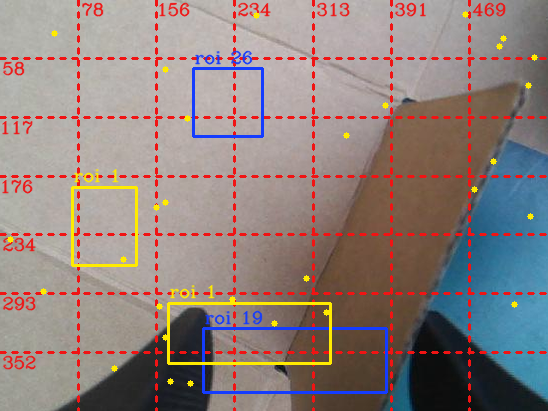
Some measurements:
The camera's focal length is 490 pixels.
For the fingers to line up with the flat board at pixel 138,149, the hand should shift 6 cm to the left.
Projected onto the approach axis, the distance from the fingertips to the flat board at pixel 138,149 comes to 7 cm.
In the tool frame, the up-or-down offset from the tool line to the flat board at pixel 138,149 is 3 cm up.
